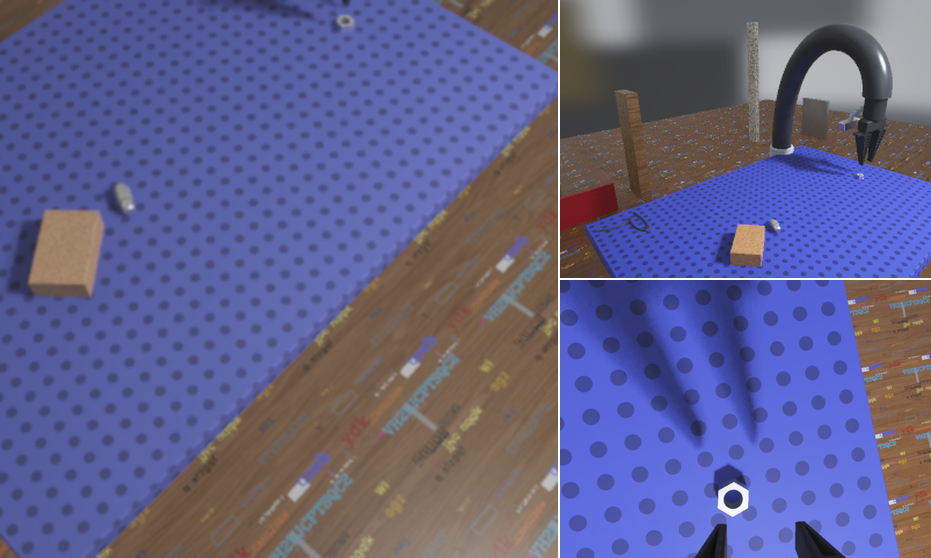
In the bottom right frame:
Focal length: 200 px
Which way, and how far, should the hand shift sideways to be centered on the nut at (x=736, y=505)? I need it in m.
0.012 m left
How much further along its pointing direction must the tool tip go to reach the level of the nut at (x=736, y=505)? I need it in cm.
4.0 cm
